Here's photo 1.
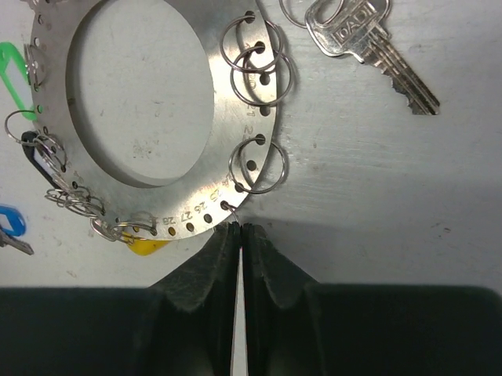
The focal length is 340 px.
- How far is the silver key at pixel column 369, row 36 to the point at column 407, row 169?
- About 4.6 centimetres
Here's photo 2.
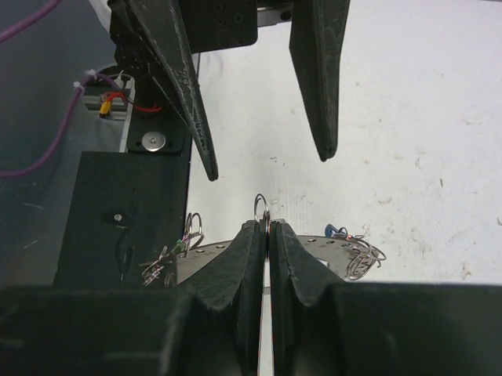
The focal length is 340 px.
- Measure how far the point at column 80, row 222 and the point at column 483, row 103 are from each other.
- About 60.8 centimetres
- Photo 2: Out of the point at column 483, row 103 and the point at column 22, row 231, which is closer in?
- The point at column 22, row 231
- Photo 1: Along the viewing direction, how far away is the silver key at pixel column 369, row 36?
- About 11.0 centimetres
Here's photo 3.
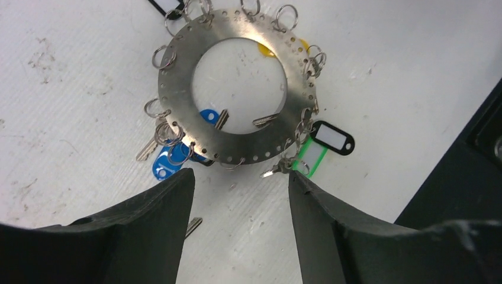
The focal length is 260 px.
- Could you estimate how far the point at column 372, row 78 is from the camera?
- About 24.8 centimetres
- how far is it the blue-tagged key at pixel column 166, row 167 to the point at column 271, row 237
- About 11.8 centimetres
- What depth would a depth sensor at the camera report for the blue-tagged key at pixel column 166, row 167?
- About 22.9 centimetres
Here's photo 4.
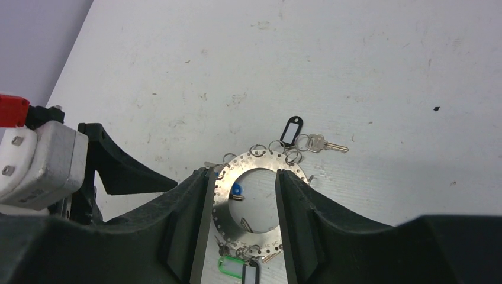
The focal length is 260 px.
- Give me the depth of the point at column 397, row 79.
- About 32.1 centimetres
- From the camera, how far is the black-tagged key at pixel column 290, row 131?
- About 36.0 centimetres
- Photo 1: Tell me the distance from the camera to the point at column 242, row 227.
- About 14.7 centimetres
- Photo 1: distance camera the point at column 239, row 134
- About 14.0 centimetres
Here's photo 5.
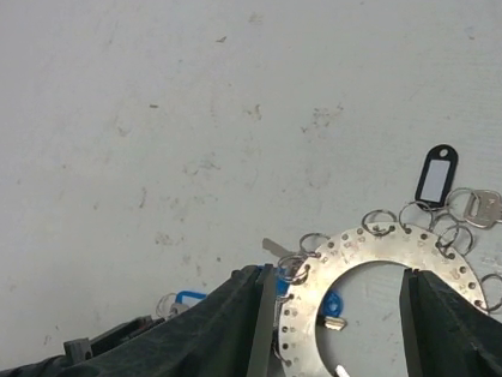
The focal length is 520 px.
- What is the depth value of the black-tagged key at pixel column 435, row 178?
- About 33.7 centimetres
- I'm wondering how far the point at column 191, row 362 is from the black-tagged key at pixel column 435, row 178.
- About 29.1 centimetres
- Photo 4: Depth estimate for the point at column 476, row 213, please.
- About 25.0 centimetres
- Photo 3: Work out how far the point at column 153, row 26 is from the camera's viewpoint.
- About 22.1 centimetres
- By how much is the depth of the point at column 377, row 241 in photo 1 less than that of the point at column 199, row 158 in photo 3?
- 10.2 centimetres
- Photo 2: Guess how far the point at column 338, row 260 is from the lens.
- About 18.5 centimetres
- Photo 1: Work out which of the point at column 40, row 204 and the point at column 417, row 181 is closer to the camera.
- The point at column 417, row 181
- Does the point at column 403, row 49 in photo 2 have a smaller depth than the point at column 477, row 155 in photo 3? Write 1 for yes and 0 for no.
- 0
